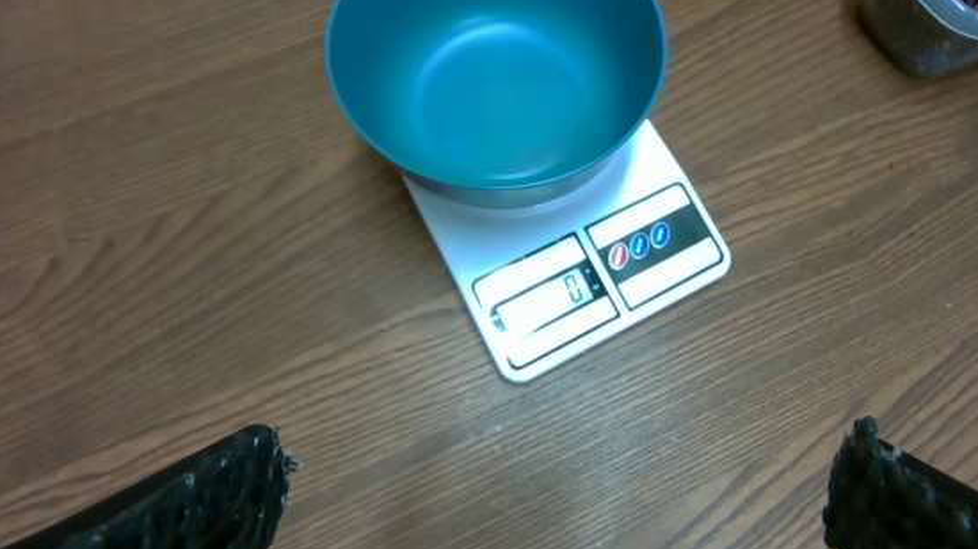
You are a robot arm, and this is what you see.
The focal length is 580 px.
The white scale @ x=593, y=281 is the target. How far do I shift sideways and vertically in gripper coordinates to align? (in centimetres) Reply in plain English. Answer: In the end effector's frame, pointing the fingers straight at the white scale @ x=593, y=281 calls for a shift of 1.5 cm to the right and 8.7 cm down.
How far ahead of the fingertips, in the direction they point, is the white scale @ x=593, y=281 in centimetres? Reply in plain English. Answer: The approach-axis offset between the TCP and the white scale @ x=593, y=281 is 22.1 cm.
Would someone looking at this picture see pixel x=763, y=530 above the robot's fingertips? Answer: No.
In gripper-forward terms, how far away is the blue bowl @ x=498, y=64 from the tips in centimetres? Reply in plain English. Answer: Moving straight along its axis, the tool tip reaches the level of the blue bowl @ x=498, y=64 after 29.4 cm.
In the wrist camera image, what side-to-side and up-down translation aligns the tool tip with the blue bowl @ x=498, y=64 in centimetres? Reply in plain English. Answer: The end effector points straight at the blue bowl @ x=498, y=64 after shifting 4.2 cm to the left and 2.2 cm up.
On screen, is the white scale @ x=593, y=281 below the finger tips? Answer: No.
